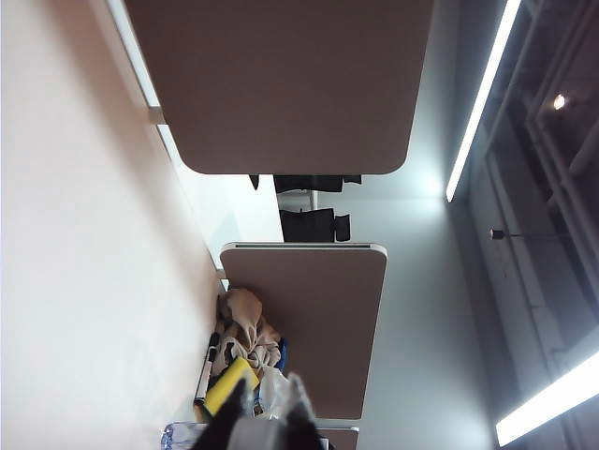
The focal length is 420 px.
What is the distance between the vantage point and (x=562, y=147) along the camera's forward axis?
4504 mm

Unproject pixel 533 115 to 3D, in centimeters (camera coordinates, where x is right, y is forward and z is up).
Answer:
(261.4, 493.2, 127.5)

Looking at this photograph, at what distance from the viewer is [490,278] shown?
5551mm

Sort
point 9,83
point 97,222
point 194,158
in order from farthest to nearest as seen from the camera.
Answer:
point 194,158, point 97,222, point 9,83

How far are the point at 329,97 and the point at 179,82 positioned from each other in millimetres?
181

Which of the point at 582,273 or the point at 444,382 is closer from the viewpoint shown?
the point at 582,273

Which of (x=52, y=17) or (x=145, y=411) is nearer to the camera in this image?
(x=52, y=17)

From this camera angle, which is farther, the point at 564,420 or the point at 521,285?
the point at 521,285

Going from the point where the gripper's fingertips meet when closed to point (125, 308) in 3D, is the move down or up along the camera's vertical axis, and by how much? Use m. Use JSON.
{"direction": "down", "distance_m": 0.058}

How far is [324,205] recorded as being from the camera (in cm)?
639.9

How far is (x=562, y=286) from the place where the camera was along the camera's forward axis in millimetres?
4259

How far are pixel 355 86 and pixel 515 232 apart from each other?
4.717 meters

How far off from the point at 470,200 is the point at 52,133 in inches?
253.48

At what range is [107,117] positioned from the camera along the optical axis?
1.492 ft

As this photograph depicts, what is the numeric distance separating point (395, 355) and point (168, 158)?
4943 mm

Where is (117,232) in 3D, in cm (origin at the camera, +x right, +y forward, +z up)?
(-21.3, 47.7, -0.6)

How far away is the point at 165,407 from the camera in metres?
0.615

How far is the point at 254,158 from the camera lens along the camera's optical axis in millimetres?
606

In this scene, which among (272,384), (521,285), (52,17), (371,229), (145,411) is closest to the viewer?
(52,17)

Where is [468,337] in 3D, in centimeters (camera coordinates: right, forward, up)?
(196.7, 521.5, -135.2)

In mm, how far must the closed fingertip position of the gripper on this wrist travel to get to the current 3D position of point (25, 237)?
323

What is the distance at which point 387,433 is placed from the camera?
467.0 centimetres

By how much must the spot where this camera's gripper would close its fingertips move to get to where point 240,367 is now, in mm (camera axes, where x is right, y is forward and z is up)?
(-116, 698, -226)

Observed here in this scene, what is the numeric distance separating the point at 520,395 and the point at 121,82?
5.356 m

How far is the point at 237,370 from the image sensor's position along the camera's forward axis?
79.0cm

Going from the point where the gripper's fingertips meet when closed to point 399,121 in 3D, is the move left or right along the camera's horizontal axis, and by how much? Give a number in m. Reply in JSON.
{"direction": "right", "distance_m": 0.125}

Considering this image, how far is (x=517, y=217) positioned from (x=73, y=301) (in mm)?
5031
